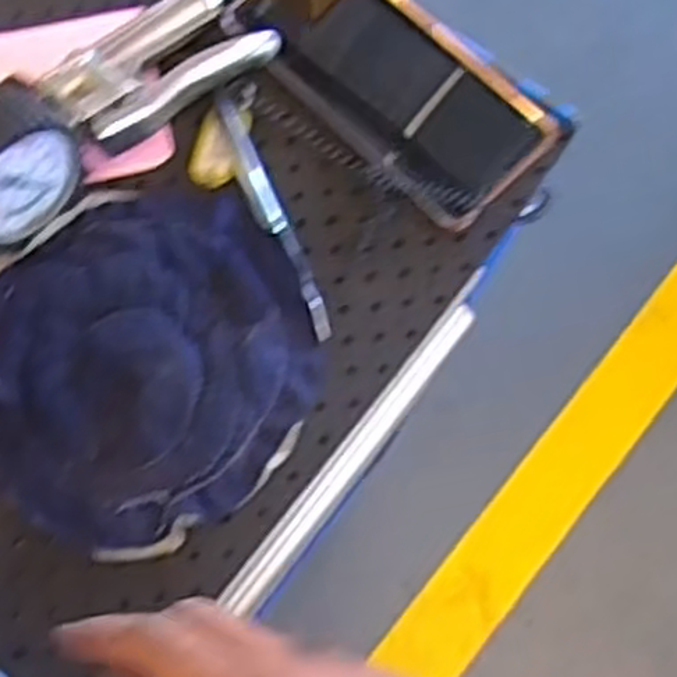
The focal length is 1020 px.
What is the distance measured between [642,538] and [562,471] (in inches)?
5.20

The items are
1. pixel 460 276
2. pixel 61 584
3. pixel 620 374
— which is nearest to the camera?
pixel 61 584

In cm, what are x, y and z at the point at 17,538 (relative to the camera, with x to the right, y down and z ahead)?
(-14.6, 9.1, 45.8)

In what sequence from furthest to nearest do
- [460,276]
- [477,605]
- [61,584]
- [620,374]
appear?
[620,374], [477,605], [460,276], [61,584]

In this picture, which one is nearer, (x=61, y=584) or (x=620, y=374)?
(x=61, y=584)

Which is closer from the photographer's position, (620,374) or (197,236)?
(197,236)

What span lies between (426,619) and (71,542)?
96.9cm

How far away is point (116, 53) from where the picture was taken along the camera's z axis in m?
0.499

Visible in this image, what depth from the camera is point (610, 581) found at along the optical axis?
1.396 metres

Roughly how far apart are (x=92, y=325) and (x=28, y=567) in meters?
0.113

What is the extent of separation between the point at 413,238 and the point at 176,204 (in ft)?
0.391

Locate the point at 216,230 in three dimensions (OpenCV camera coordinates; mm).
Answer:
(-60, -53, 493)

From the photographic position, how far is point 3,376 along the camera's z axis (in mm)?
462

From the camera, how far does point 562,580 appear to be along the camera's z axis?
139.7cm

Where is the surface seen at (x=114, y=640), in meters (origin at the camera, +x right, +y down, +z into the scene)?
(-0.078, 0.105, 0.355)

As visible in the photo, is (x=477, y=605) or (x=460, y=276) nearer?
(x=460, y=276)

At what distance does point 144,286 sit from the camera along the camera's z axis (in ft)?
1.550

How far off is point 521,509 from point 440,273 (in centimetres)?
97.3

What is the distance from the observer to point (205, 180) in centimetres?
50.8

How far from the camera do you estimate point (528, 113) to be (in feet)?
1.718

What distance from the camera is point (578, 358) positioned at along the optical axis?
191.0cm

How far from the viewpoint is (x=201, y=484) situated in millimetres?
461
